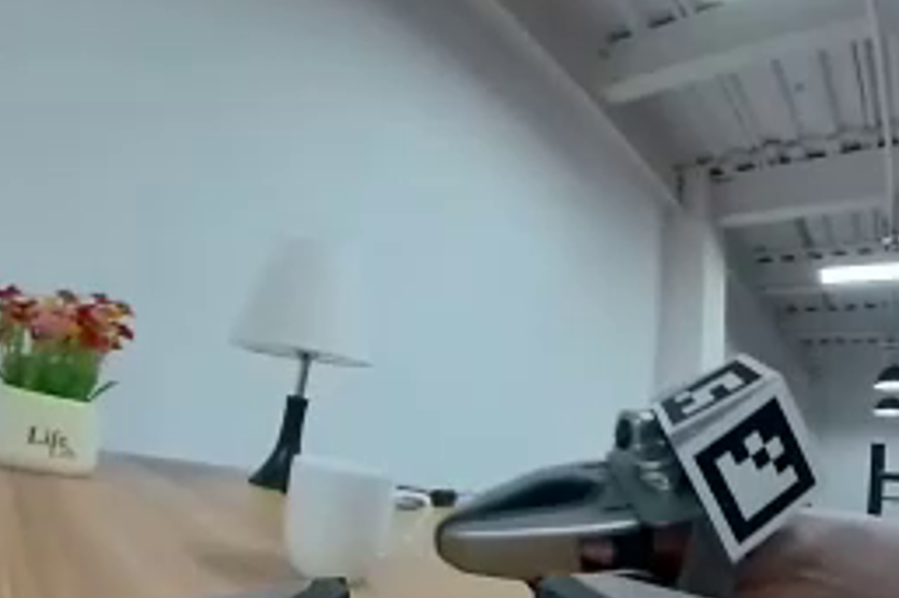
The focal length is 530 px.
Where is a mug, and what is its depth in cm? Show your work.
Location: (337, 519)
Edge pixels: (287, 511), (390, 531)
Apparent size = sqrt((390 - 287)**2 + (531 - 511)**2) = 105 px
True size ~ 7.3 cm
Distance from the camera = focal length * true size / apparent size = 530 * 7.3 / 105 = 36.8 cm
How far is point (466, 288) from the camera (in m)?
1.877
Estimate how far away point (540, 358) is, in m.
2.160
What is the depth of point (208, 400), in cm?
124.3
